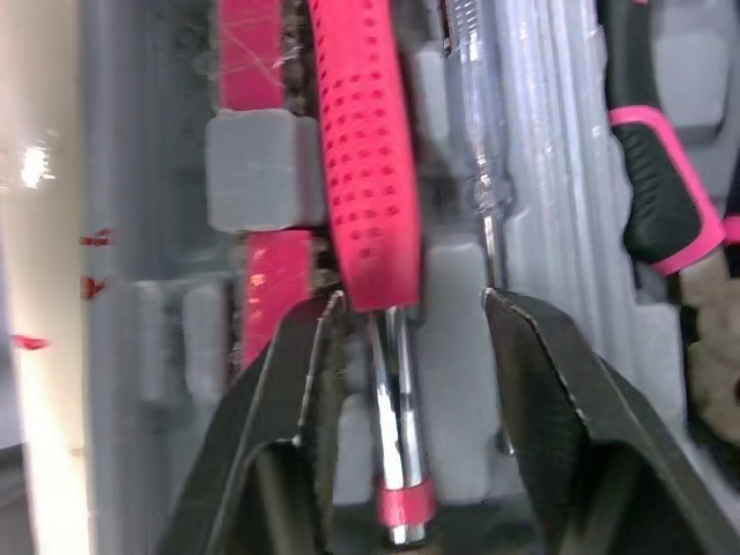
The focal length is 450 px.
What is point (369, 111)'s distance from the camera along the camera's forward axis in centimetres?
11.2

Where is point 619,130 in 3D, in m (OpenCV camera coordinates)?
(0.062, -0.038, 0.112)

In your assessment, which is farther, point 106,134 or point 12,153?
point 12,153

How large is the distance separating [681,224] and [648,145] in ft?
0.070

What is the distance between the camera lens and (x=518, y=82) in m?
0.113

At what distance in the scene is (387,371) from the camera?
11.4 cm

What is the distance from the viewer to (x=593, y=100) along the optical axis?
0.110 meters

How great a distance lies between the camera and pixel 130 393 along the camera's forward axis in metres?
0.112

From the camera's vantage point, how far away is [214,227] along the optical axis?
0.118m

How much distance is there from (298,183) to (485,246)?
5.0 cm

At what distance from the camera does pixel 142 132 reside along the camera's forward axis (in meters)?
0.119

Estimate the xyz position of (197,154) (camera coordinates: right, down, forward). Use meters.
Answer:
(-0.047, -0.034, 0.120)

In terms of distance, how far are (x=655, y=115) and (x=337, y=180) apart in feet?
0.263

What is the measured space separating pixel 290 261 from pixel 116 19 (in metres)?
0.080

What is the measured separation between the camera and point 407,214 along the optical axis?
11.1cm

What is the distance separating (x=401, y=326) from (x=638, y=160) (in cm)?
7.2

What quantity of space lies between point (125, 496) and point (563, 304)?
0.385ft

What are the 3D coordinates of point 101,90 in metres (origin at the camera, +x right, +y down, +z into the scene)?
(-0.069, -0.049, 0.113)

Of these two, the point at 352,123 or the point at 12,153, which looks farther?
the point at 12,153

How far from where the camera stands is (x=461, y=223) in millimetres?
116

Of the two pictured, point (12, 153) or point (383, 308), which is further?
point (12, 153)
